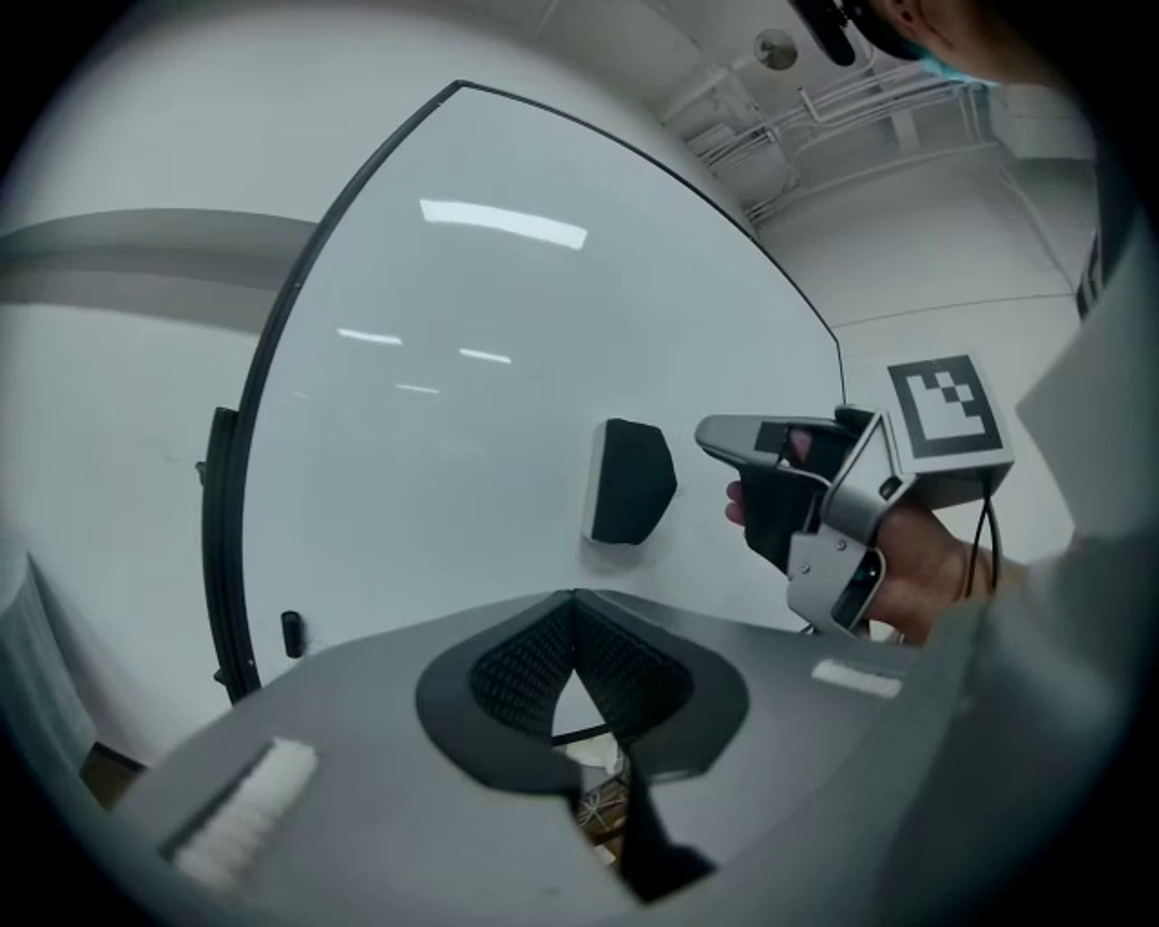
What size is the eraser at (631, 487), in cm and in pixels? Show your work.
Real span: about 11.7 cm
Edge pixels: (625, 545), (639, 423)
Span in pixels = sqrt((639 - 625)^2 + (545 - 423)^2) = 123 px
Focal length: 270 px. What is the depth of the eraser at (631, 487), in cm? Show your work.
Distance from the camera = focal length * real span / span in pixels = 270 * 11.7 / 123 = 25.7 cm
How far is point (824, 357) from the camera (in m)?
0.588
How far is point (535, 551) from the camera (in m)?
0.233
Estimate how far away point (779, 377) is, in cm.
43.4
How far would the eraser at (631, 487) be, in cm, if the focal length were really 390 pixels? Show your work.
Distance from the camera = focal length * real span / span in pixels = 390 * 11.7 / 123 = 37.1 cm
